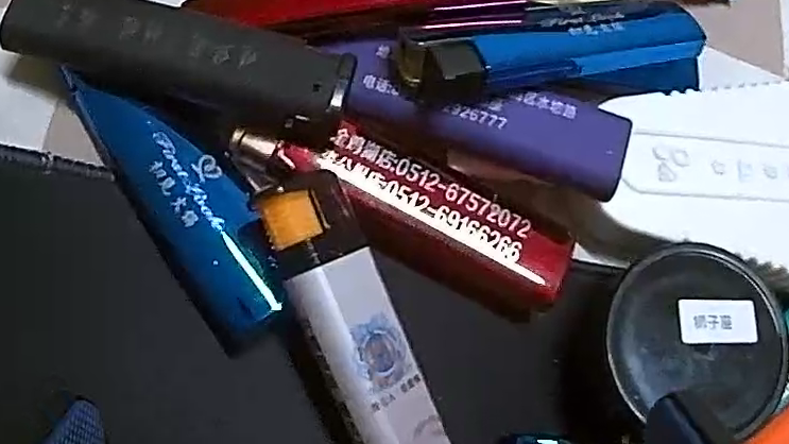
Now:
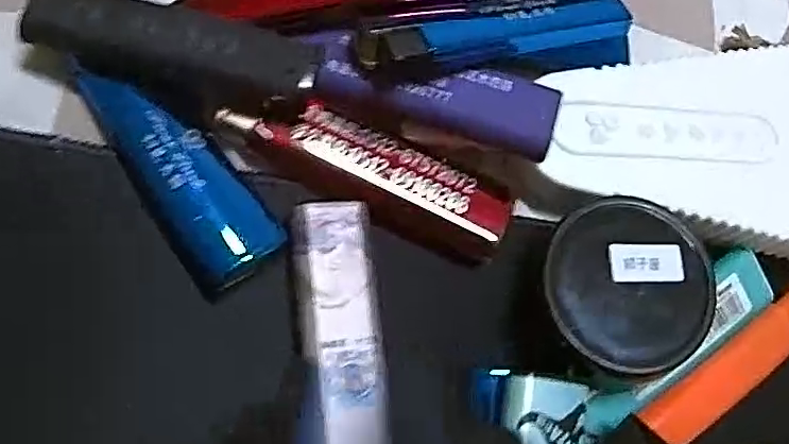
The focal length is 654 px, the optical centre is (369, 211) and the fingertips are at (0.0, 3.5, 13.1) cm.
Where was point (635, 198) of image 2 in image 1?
[706, 245]
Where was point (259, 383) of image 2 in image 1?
out of view
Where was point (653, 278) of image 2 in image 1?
[725, 339]
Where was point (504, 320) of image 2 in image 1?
[555, 384]
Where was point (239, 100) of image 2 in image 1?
[257, 120]
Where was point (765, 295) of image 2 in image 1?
out of view
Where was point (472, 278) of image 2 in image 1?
[519, 334]
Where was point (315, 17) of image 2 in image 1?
[349, 24]
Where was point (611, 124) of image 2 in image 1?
[681, 159]
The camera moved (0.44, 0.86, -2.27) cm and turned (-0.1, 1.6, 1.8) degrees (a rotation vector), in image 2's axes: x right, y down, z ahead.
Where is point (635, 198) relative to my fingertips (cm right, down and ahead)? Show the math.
Same point in image 1: (706, 245)
Lens distortion: too large to triangulate
Depth: about 15.9 cm
Right of the camera: about 6.9 cm
Down from the camera: about -0.3 cm
Offset = (right, down, depth) - fingertips = (6.9, -0.3, 15.9) - (0.0, 3.5, 13.1) = (6.9, -3.8, 2.8) cm
Between the fingers? no
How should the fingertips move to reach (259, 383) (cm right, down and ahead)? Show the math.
Same point in image 1: out of view, so can't triangulate
Depth: about 14.7 cm
Right of the camera = (x - centre x) * depth / focal length = (259 - 369) * 14.7 / 654 = -2.5 cm
Down from the camera = (y - centre y) * depth / focal length = (383 - 211) * 14.7 / 654 = 3.9 cm
Offset = (right, down, depth) - fingertips = (-2.5, 3.9, 14.7) - (0.0, 3.5, 13.1) = (-2.5, 0.4, 1.6) cm
Between the fingers? maybe
